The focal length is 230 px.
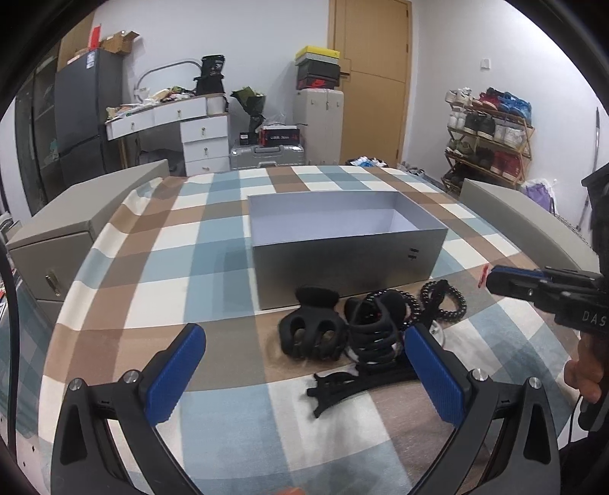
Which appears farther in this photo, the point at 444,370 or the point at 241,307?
the point at 241,307

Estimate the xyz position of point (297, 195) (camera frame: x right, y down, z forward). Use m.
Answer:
(-0.008, -0.068, 0.242)

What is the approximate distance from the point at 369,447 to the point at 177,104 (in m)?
1.812

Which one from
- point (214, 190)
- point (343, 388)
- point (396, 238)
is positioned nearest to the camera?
point (343, 388)

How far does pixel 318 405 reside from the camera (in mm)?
125

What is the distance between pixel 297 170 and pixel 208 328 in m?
0.455

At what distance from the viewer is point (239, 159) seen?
1.332m

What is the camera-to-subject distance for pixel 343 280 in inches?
7.68

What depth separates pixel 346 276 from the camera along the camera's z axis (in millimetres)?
194

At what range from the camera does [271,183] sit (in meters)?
0.455

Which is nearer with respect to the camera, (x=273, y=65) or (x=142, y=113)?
(x=142, y=113)

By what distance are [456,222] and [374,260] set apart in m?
0.287

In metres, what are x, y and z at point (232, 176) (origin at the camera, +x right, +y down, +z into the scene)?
(-0.165, -0.190, 0.493)

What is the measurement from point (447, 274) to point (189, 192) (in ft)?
1.516

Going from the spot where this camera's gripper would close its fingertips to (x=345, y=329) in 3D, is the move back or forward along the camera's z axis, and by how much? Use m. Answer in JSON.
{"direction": "forward", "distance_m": 0.020}

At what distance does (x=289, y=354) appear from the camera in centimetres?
15.1

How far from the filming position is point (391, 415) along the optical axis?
0.122 meters

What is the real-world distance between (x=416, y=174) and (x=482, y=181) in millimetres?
698

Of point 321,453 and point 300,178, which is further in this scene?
point 300,178

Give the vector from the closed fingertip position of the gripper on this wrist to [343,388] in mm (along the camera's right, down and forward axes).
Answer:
(24, 46, 1)

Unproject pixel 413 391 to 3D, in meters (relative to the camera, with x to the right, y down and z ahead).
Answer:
(0.077, 0.093, 0.135)

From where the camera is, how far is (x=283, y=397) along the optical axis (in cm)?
13.4

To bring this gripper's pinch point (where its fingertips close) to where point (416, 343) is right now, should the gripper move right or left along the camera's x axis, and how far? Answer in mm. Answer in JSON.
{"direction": "right", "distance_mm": 51}

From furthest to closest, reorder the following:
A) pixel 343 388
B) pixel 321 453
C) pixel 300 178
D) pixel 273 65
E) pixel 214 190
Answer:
pixel 273 65, pixel 300 178, pixel 214 190, pixel 343 388, pixel 321 453

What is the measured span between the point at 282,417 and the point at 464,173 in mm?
1887

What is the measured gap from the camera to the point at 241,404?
0.127 m

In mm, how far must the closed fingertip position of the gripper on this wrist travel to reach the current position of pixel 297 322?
32
